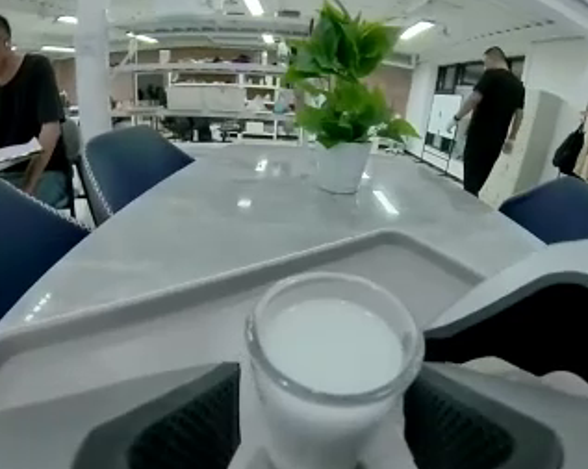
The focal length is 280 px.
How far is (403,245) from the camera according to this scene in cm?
29.4

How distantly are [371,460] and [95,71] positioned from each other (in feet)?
10.238

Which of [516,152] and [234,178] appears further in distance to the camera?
[516,152]

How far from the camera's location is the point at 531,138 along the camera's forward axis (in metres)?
2.747

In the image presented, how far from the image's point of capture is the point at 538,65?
2781 millimetres

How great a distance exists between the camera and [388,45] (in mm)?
343

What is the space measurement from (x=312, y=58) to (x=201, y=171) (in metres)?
0.345

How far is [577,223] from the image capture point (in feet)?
1.674

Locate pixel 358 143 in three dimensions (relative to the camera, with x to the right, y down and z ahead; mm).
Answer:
(106, -151, 441)

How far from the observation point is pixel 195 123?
3830 millimetres

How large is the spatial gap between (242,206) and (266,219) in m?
0.061

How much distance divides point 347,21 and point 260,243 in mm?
342

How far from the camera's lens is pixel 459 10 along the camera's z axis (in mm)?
2944

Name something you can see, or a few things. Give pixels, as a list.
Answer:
- cup (332, 375)

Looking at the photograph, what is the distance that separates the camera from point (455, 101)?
4.456 meters

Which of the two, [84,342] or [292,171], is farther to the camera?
[292,171]

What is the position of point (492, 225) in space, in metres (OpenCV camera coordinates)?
(0.352, -0.016, 0.426)
